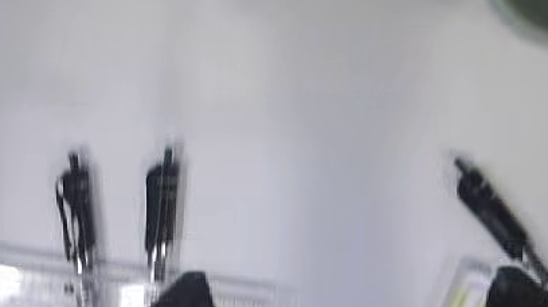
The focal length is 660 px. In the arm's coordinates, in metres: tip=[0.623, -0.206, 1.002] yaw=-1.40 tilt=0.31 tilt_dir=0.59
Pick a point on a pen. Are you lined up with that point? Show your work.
Pen: pixel (74, 182)
Where the gripper would land: (391, 142)
Error right in the picture ≈ -0.161 m
Error up in the picture ≈ -0.021 m
Picture right, in the arm's axes = (cos(yaw), sin(yaw)) = (cos(-1.40), sin(-1.40)) = (0.170, -0.985)
Picture up, in the arm's axes = (-sin(yaw), cos(yaw)) = (0.985, 0.170)
Move = error right * picture right + error up * picture up = -0.161 * (0.170, -0.985) + (-0.021) * (0.985, 0.170) = (-0.048, 0.155) m
Goal = tip + move = (0.623, -0.206) + (-0.048, 0.155) = (0.575, -0.051) m
Length of the move = sqrt((-0.048)^2 + 0.155^2) = 0.162 m
Lined up (within 0.02 m)? 0.162 >= 0.02, so no
